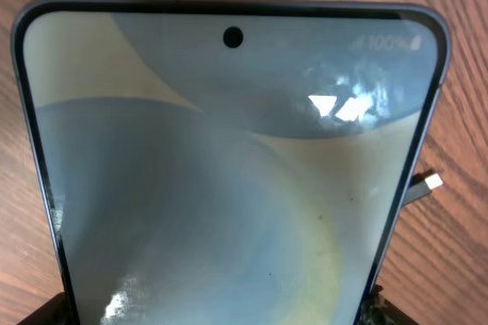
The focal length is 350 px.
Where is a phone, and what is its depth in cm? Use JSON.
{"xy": [228, 116], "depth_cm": 6.5}
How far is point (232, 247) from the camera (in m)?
0.078
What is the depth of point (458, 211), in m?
0.220
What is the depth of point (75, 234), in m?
0.077
